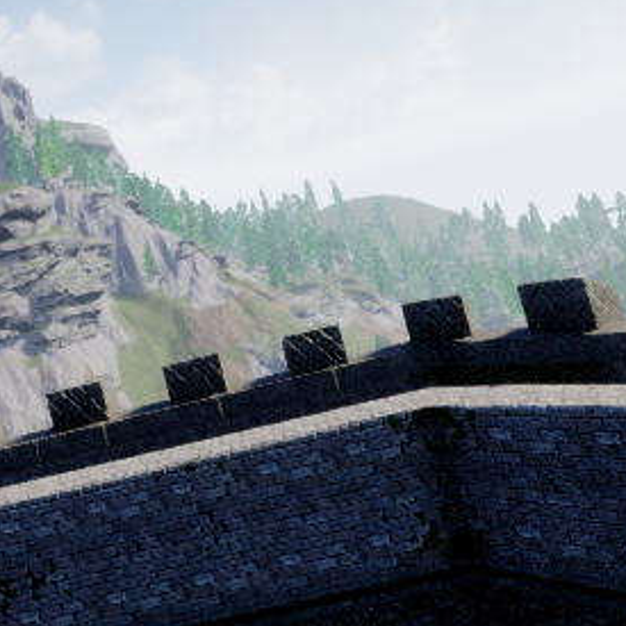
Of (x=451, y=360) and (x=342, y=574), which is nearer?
(x=342, y=574)

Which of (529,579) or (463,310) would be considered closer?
(529,579)

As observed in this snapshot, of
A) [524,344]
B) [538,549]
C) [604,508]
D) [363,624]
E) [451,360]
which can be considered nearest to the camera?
[604,508]

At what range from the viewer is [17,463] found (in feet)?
55.2

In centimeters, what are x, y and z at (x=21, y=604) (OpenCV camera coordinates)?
(-512, 492, 1319)

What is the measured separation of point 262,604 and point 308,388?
200 inches

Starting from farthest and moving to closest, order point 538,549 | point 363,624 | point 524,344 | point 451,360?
point 451,360, point 524,344, point 363,624, point 538,549

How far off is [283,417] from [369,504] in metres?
4.35

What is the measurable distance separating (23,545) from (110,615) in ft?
6.15

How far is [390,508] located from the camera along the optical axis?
13.6m

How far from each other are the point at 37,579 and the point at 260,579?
12.5 feet

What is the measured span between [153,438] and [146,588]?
429 cm

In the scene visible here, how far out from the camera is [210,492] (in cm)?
1327

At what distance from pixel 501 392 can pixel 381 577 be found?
3.65 m

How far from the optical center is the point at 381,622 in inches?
550

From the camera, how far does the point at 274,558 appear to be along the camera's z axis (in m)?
13.5

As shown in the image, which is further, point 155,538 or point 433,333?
point 433,333

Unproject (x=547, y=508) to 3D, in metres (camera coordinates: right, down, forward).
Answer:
(3.31, 2.74, 12.66)

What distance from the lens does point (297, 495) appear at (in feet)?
44.0

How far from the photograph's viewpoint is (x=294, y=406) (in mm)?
17512

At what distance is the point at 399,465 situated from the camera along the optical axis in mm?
13513

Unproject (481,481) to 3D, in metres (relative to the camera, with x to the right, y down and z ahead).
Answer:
(2.51, 2.52, 13.24)

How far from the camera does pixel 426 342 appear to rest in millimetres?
17898
